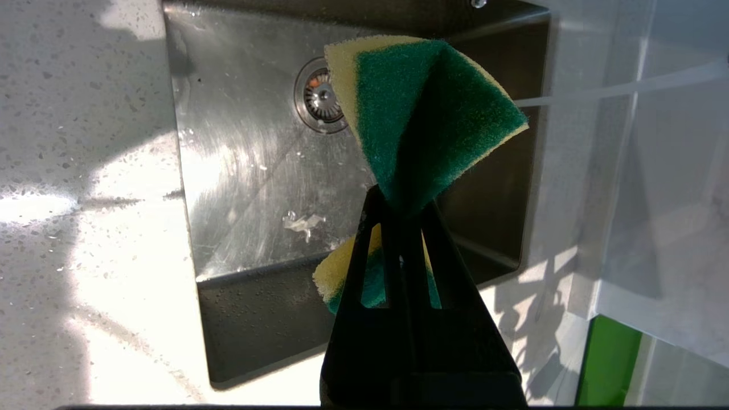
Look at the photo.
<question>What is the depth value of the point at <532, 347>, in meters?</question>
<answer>About 0.684 m</answer>
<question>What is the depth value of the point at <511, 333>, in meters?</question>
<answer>About 0.634 m</answer>
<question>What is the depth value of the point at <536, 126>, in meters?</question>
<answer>About 0.573 m</answer>
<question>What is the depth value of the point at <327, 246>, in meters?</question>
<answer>About 0.648 m</answer>
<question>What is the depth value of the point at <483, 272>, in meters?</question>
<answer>About 0.607 m</answer>
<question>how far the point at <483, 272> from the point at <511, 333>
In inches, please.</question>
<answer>About 5.0 in</answer>
